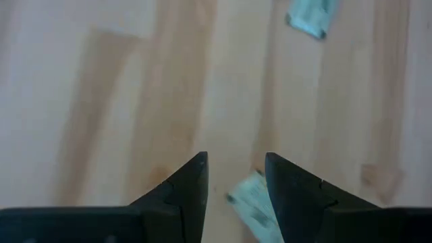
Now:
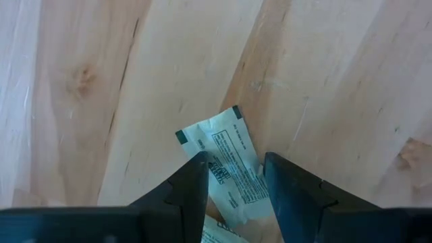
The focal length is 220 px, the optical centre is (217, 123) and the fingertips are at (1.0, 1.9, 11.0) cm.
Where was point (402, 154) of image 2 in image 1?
[363, 175]
